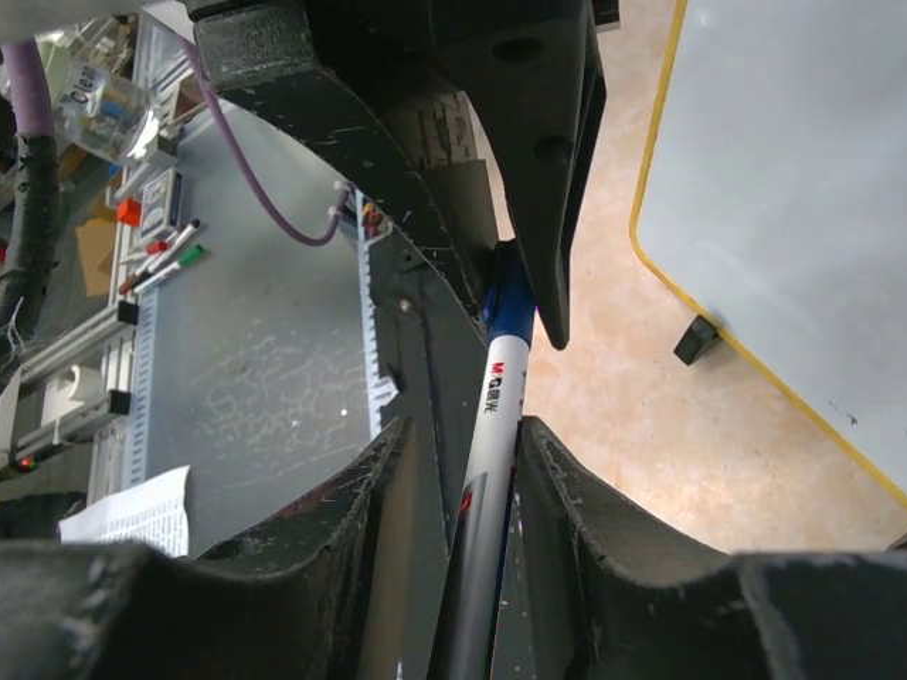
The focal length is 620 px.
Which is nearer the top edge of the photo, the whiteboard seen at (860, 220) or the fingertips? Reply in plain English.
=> The whiteboard seen at (860, 220) is nearer the top of the photo than the fingertips.
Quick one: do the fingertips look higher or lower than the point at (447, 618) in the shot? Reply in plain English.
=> The fingertips are higher in the shot.
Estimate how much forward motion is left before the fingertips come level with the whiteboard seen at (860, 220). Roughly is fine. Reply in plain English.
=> Counting only the direction the gripper points, the whiteboard is ahead of the jaw tips by 0.11 m.
